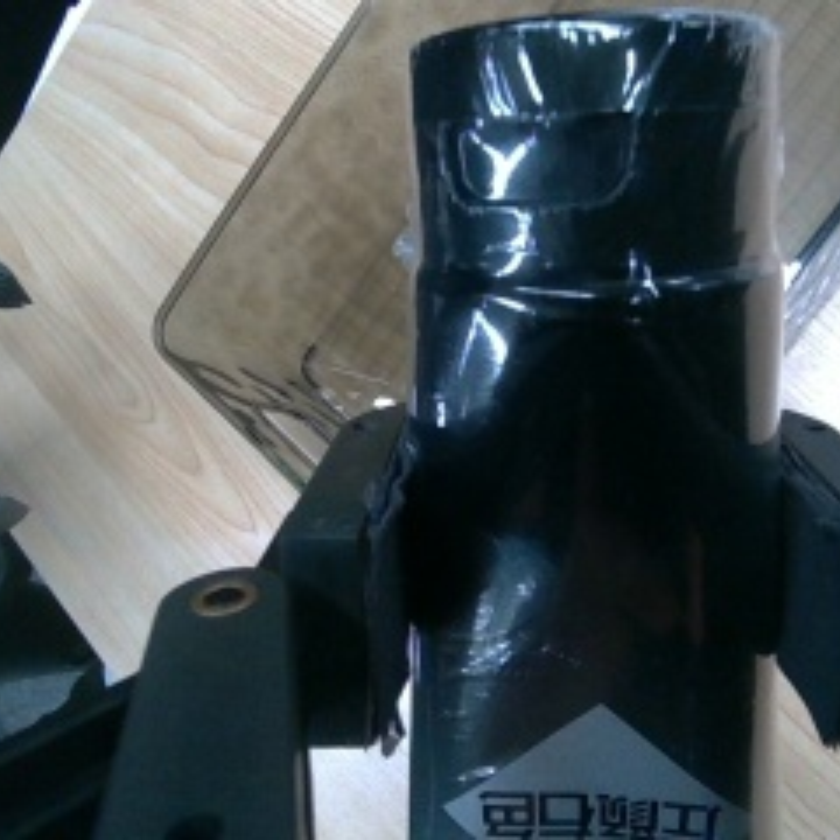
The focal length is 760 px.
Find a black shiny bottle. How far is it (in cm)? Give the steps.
Position in the image: (586, 449)
Edge pixels: (411, 425), (775, 425)
Span in the image = 775 - 411 = 364 px
Actual span ~ 3.9 cm
Distance = focal length * actual span / span in the image = 760 * 3.9 / 364 = 8.1 cm
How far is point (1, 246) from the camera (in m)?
0.392
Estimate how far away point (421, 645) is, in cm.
8.4
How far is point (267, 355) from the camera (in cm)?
29.2
